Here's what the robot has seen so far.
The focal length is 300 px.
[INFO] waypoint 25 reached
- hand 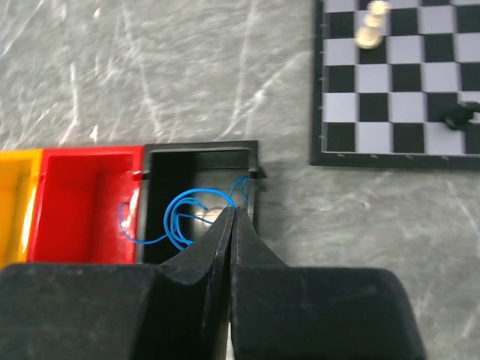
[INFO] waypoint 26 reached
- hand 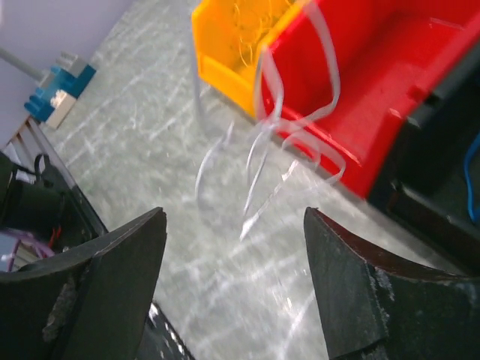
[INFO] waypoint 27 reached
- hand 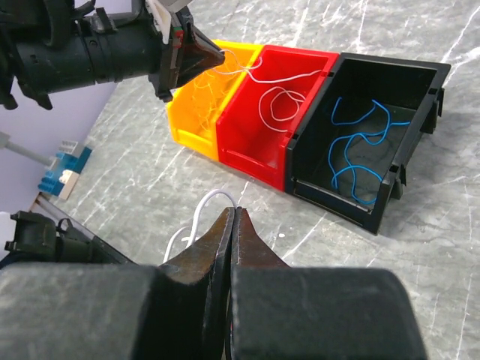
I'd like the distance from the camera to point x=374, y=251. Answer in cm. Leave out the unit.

32.6

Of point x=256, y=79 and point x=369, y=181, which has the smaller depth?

point x=369, y=181

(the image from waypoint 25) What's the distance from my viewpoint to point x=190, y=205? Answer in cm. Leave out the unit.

36.1

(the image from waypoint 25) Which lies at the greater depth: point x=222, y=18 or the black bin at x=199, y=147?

point x=222, y=18

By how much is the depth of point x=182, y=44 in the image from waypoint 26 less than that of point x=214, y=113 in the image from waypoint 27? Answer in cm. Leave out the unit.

10.2

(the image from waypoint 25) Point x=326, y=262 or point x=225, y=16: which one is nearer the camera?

point x=326, y=262

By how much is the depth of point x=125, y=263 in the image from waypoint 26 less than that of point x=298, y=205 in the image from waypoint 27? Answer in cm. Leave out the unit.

29.2

